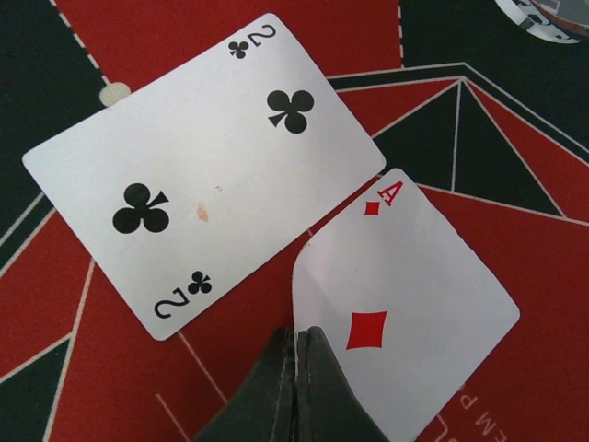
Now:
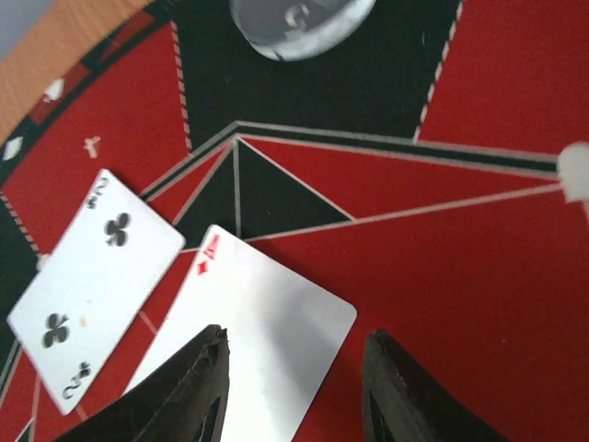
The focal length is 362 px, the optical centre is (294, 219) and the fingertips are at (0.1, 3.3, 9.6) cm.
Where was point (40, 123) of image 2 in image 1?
out of view
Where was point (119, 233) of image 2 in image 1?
[291, 114]
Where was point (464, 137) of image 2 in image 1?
out of view
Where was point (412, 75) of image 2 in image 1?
out of view
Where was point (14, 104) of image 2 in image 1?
out of view
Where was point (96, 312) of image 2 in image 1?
[233, 207]
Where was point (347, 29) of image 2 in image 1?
out of view
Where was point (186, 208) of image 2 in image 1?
[389, 125]
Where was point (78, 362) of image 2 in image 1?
[189, 269]
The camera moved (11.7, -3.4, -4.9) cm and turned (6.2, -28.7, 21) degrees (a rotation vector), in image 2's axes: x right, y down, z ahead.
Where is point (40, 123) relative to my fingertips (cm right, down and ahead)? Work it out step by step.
Same point in image 1: out of view, so can't triangulate
Depth by eye ≈ 20.1 cm
Right of the camera ≈ -14.3 cm
Down from the camera ≈ -5.4 cm
Offset = (right, down, depth) - fingertips = (-14.3, -5.4, 20.1) - (0.1, 3.3, 9.6) = (-14.4, -8.7, 10.5) cm
If I closed now, would that point be between the fingertips? no
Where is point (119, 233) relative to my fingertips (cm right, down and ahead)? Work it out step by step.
Same point in image 1: (291, 114)
Lens distortion: small
Without the rotation = (291, 114) rotated by (-6.2, 28.7, -21) degrees = (445, 120)
Disparity in x = 445 - 119 = 326 px
Pixels from centre = 445 - 294 = 151 px
Depth = (focal length · move right - pixels from centre · move ahead) / disparity = (362 · 11.7 - 151 · (-4.9)) / 326 = (4235.4 - (-739.9)) / 326 = 4975.3 / 326 = 15.3 cm
Right of the camera = (x - centre x) · depth / focal length = (119 - 294) · 15.3 / 362 = -7.4 cm
Down from the camera = (y - centre y) · depth / focal length = (233 - 219) · 15.3 / 362 = 0.6 cm
Offset = (right, down, depth) - fingertips = (-7.4, 0.6, 15.3) - (0.1, 3.3, 9.6) = (-7.5, -2.7, 5.7) cm
If I closed now, would that point be between the fingertips? no
